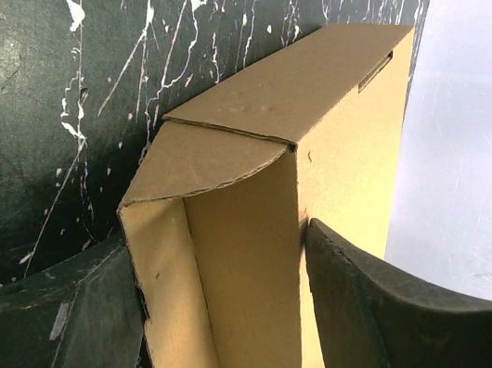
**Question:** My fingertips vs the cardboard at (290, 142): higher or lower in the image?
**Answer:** lower

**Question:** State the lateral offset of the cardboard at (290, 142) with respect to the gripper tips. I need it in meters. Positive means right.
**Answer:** +0.020

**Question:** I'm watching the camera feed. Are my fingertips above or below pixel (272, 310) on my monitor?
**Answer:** above

